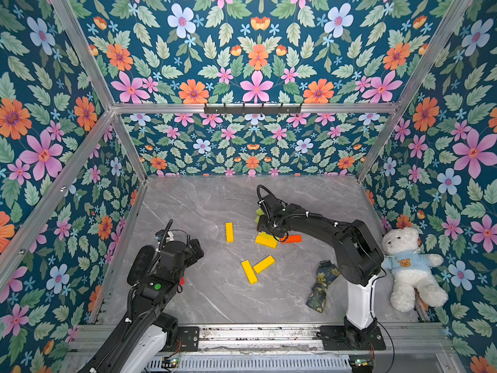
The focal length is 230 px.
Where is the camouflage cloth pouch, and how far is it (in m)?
(316, 300), 0.805 m
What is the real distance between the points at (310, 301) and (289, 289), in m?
0.083
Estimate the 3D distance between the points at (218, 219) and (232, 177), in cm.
28.4
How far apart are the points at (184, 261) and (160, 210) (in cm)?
46.2
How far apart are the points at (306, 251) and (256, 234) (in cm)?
21.9
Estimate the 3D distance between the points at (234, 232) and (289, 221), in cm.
38.4
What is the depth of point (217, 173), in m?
1.260
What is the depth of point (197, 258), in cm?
73.2
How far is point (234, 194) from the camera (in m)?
1.152
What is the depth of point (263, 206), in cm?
77.7
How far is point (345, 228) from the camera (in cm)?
55.4
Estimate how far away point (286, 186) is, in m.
1.185
